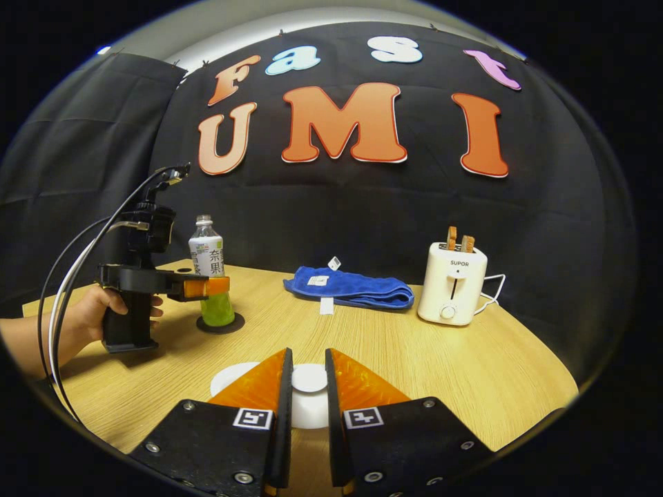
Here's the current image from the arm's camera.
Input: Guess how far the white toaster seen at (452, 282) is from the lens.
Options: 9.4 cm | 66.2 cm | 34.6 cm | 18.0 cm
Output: 34.6 cm
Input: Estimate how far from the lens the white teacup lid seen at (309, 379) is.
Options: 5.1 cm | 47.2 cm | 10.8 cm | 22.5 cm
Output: 10.8 cm
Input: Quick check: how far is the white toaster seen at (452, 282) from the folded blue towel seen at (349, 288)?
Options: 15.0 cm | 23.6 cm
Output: 23.6 cm
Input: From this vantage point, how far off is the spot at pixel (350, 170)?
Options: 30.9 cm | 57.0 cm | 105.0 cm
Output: 57.0 cm
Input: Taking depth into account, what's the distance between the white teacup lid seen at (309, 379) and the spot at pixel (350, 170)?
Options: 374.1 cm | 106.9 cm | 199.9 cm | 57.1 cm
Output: 57.1 cm
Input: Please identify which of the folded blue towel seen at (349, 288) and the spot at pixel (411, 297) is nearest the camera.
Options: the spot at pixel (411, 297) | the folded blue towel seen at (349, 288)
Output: the spot at pixel (411, 297)
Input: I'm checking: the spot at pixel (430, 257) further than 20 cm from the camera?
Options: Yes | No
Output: Yes
